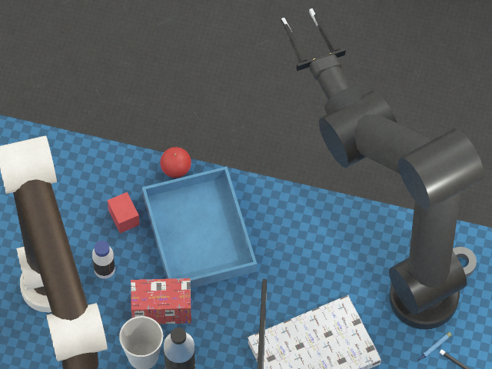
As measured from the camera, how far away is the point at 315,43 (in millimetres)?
5629

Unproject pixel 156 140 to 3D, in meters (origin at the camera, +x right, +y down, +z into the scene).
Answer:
(-0.224, -0.111, 5.503)

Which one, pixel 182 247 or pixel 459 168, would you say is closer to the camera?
pixel 459 168

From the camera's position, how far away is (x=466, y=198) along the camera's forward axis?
17.836 ft

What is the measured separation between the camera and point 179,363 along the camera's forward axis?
4265mm

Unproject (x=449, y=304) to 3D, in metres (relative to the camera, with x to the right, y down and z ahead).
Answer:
(0.407, 0.241, 4.398)

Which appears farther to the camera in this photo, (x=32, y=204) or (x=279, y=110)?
(x=279, y=110)

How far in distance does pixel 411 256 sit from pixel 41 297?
2.471ft

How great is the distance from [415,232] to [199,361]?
54.4 cm

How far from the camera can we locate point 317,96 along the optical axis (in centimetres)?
556.1

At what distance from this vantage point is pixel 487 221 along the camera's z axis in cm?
540.9

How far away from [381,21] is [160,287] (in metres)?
1.53

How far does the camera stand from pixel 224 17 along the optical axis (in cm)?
566.2

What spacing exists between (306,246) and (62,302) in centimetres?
76.2

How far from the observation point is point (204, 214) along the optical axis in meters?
4.52

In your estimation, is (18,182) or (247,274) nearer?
(18,182)

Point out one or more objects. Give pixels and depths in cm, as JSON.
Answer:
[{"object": "box", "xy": [162, 300], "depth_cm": 435.2}]

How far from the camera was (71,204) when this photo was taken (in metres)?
4.53
